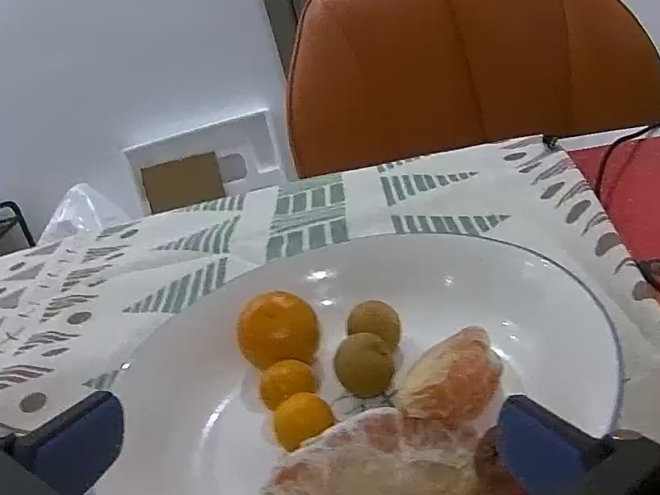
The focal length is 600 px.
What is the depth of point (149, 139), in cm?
176.0
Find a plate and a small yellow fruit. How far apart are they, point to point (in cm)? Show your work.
Plate: pixel (198, 459), depth ≈ 23.9 cm
Small yellow fruit: pixel (305, 414), depth ≈ 22.3 cm
Offset across the image ≈ 5.1 cm
Depth offset = 23.9 - 22.3 = 1.6 cm
Straight-line distance = sqrt(offset across the image^2 + depth offset^2) = sqrt(5.1^2 + 1.6^2) = 5.3 cm
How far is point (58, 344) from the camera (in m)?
0.368
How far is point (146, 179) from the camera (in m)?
1.753
